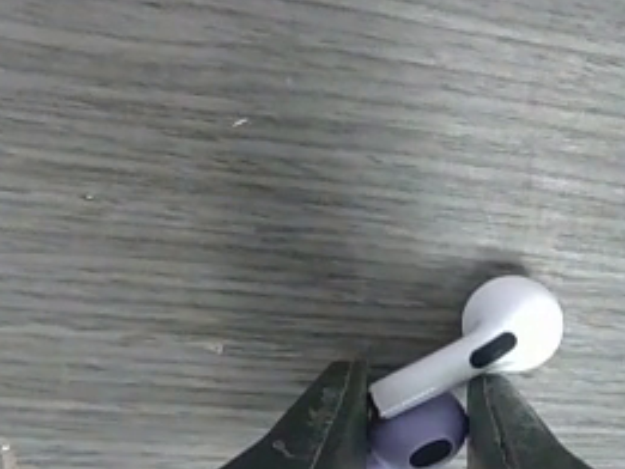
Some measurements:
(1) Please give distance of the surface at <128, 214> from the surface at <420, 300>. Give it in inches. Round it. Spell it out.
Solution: Two inches
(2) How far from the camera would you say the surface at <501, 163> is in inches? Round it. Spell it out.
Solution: Six inches
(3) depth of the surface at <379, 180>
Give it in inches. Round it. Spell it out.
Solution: Five inches
